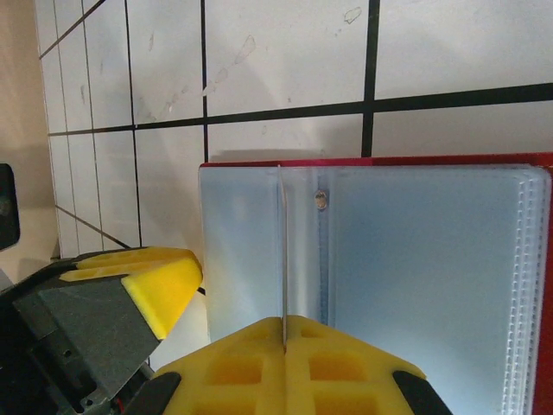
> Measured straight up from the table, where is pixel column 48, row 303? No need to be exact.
Roughly 8 centimeters.
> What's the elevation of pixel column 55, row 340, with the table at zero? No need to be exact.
Roughly 8 centimeters.
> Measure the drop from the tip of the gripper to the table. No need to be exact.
Roughly 4 centimeters.
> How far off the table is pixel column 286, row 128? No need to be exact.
Roughly 0 centimeters.
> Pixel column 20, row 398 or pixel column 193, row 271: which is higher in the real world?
Pixel column 20, row 398.
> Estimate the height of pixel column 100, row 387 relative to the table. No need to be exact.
Roughly 7 centimeters.
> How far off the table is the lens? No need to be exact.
Roughly 10 centimeters.
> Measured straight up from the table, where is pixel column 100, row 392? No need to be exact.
Roughly 7 centimeters.
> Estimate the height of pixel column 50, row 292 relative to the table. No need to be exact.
Roughly 8 centimeters.
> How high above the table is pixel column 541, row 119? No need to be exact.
Roughly 0 centimeters.
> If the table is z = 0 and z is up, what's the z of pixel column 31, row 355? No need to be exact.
Roughly 9 centimeters.
